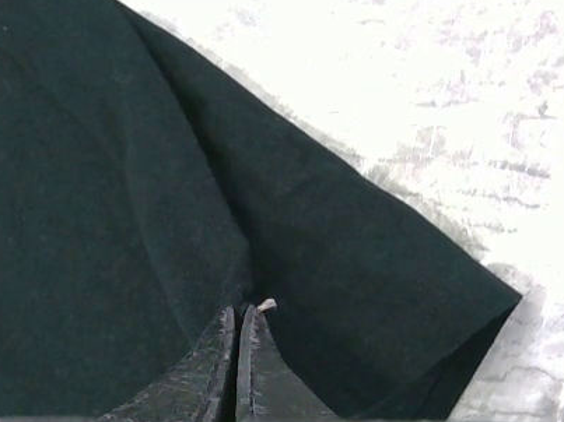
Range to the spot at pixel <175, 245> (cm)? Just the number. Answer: 24.1
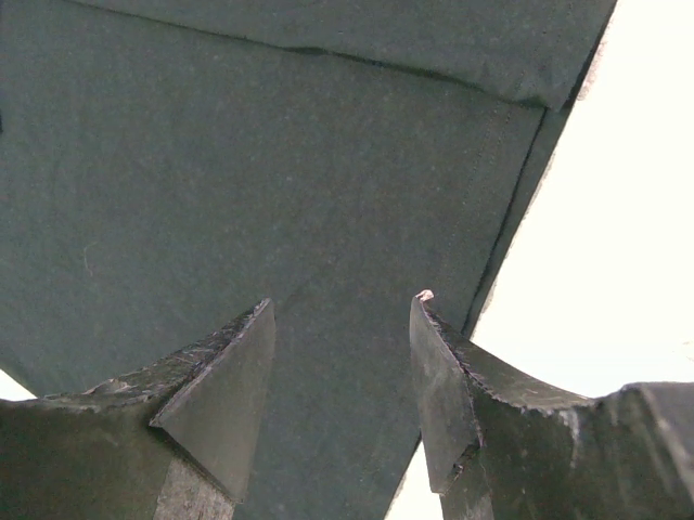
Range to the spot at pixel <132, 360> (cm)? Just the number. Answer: 30.7
